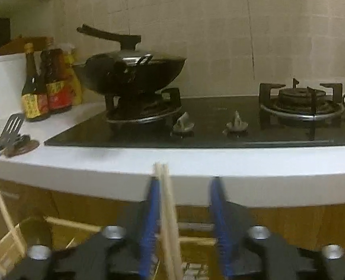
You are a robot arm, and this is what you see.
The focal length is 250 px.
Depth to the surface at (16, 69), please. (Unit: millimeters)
760

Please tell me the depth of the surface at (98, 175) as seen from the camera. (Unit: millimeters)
371

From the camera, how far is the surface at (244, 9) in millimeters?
741

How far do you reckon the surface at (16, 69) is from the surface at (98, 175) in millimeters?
684

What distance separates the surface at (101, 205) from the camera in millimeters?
408

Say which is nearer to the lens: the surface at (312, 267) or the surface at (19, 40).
surface at (312, 267)

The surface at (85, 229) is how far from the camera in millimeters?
187

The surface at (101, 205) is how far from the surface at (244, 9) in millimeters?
753

